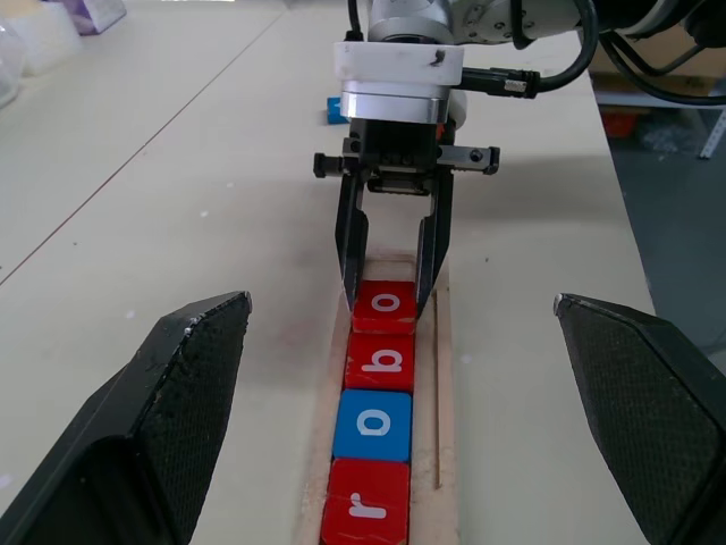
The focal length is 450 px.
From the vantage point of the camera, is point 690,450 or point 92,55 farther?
point 92,55

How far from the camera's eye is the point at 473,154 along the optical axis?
220 millimetres

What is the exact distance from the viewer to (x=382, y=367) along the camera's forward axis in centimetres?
20.8

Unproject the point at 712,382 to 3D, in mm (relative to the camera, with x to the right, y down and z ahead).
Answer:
(50, 15, 63)

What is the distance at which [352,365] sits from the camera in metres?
0.21

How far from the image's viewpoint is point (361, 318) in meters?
0.22

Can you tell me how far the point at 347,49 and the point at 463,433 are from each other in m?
0.16

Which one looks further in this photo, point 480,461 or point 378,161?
point 378,161

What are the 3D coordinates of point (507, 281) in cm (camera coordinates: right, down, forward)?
(8.1, 0.2, 24.9)

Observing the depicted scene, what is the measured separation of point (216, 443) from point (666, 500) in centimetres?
7.3

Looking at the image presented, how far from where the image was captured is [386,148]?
0.21 meters

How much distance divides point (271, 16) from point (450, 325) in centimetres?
54.5

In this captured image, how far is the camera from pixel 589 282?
0.808 feet

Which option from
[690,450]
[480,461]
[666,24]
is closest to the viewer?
[690,450]

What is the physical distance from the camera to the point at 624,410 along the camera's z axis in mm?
76

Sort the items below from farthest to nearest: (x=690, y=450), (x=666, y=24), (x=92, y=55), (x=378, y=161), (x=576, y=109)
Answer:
(x=92, y=55) → (x=576, y=109) → (x=666, y=24) → (x=378, y=161) → (x=690, y=450)

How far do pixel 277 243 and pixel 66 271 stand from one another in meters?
0.13

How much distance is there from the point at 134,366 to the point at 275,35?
1.861ft

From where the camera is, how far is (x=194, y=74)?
463mm

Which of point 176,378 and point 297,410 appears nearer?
point 176,378

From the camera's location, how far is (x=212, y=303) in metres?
0.09

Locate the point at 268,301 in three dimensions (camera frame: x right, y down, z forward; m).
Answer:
(-0.052, 0.013, 0.243)

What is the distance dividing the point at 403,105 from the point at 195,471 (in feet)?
0.47
